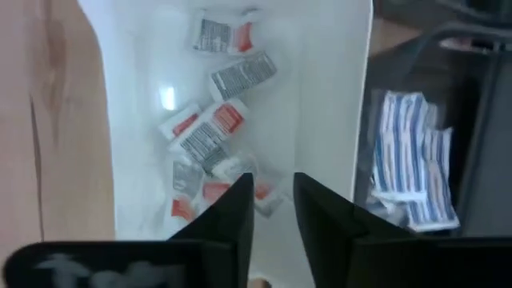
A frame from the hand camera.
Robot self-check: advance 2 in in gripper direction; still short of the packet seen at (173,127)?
Yes
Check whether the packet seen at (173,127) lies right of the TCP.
No
